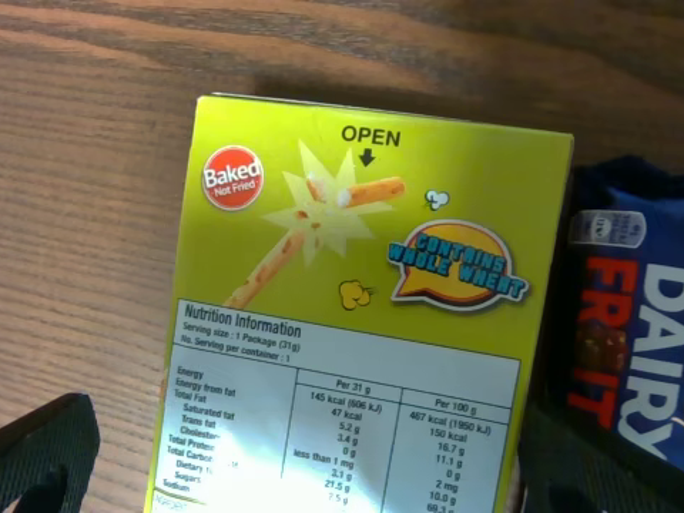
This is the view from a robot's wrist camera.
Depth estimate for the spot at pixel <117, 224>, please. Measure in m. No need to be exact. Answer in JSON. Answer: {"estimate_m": 0.13}
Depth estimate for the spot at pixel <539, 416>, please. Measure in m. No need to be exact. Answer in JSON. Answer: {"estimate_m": 0.09}
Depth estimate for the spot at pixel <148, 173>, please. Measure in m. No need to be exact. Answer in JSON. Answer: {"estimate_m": 0.13}
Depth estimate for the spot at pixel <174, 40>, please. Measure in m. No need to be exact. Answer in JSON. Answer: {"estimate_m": 0.13}
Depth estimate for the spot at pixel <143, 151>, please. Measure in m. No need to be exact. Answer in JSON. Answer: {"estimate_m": 0.13}
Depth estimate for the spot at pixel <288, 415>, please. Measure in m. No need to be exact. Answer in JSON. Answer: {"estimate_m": 0.11}
